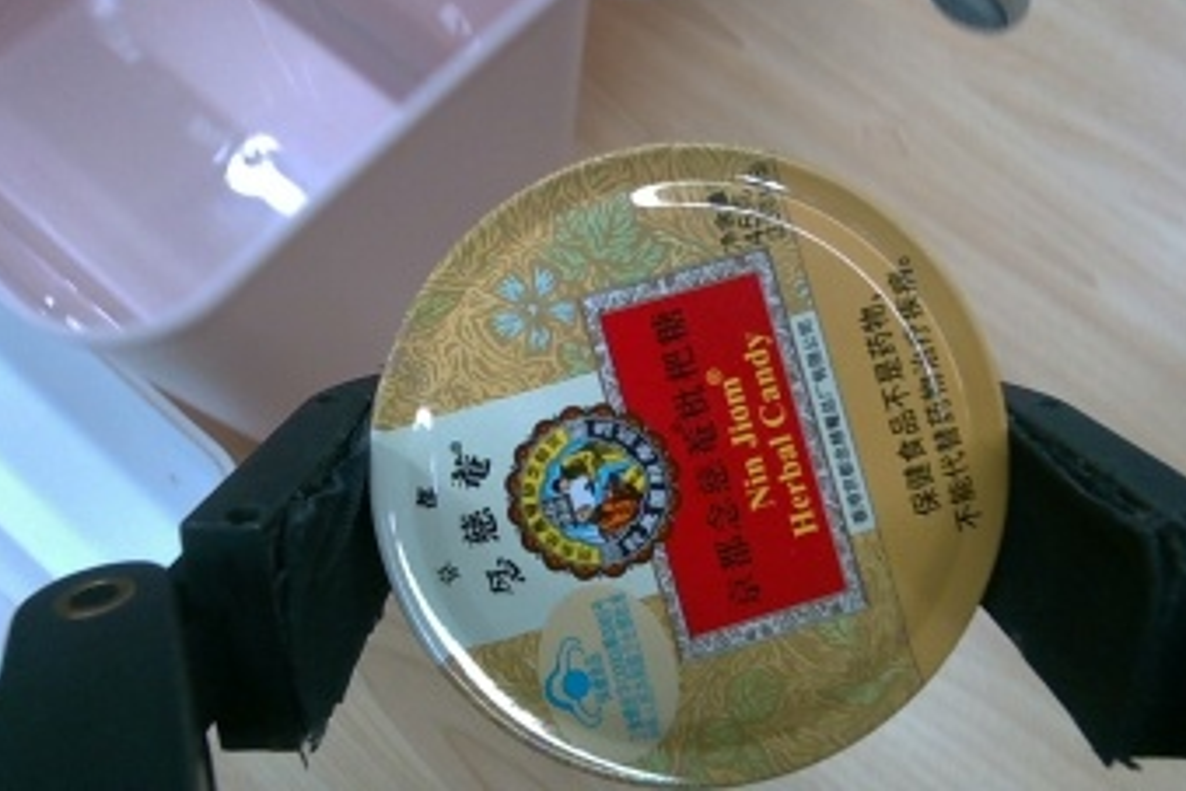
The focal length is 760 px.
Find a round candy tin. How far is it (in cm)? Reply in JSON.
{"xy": [687, 421], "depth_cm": 7.9}
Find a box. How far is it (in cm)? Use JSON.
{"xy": [197, 138], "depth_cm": 29.0}
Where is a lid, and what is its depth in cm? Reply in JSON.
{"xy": [40, 470], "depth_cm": 24.8}
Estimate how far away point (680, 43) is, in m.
0.32
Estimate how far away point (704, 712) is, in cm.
7.7
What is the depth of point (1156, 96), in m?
0.34
